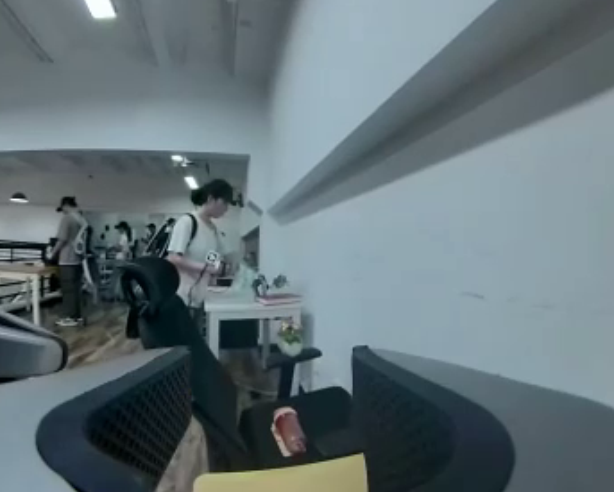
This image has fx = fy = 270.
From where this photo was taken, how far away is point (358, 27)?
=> 0.747 meters
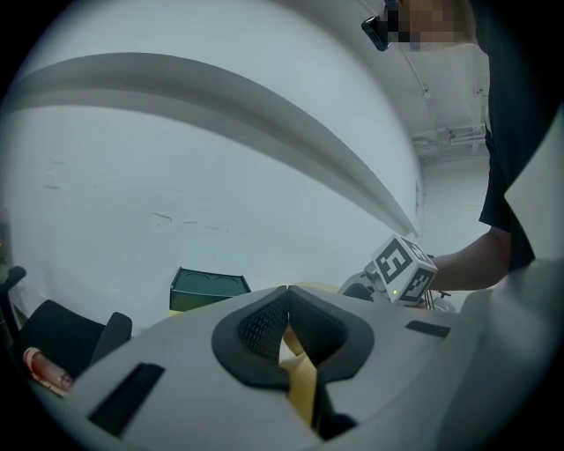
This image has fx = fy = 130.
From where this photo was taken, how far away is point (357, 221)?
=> 0.953 meters
